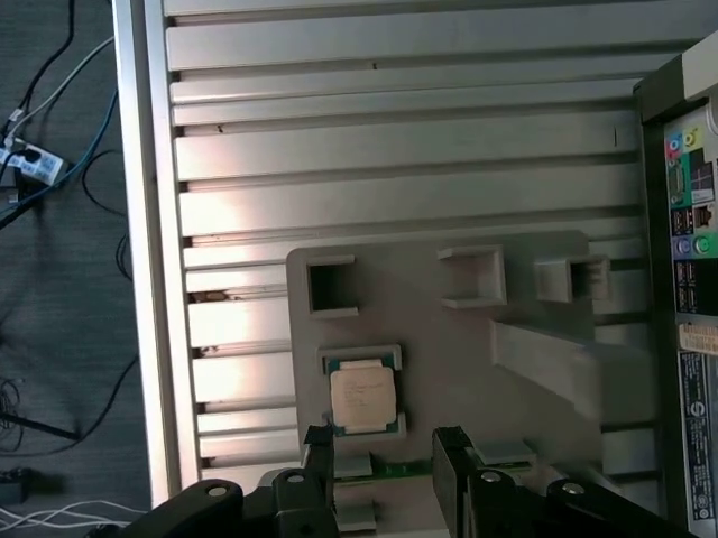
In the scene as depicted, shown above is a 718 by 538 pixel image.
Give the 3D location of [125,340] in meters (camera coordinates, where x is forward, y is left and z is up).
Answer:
(1.120, 0.594, -0.167)

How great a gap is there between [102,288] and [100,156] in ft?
1.10

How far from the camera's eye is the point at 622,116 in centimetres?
32.4

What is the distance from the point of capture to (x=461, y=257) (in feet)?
0.98

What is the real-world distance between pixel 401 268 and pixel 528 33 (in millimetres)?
197

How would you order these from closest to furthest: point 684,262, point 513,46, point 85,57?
point 684,262
point 513,46
point 85,57

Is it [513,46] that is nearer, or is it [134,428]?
[513,46]

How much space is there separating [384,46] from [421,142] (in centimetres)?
7.5

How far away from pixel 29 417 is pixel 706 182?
1.42 m

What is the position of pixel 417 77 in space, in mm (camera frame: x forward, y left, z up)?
(320, -43, 142)

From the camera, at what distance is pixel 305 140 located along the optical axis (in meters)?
0.32

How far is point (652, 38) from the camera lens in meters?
0.32

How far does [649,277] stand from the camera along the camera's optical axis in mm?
312

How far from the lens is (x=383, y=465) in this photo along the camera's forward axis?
30.9 cm

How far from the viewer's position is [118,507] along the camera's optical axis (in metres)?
1.13

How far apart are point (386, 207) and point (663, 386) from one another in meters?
0.23

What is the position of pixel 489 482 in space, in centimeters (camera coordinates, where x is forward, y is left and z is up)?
(10.7, -3.2, -5.0)

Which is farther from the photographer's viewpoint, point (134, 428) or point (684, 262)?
point (134, 428)

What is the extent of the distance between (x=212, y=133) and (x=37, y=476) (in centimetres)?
124.0

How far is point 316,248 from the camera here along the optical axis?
31.3 centimetres

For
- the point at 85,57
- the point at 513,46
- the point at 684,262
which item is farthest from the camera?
the point at 85,57

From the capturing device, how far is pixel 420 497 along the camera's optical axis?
1.036 ft

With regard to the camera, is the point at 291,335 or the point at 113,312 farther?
the point at 113,312
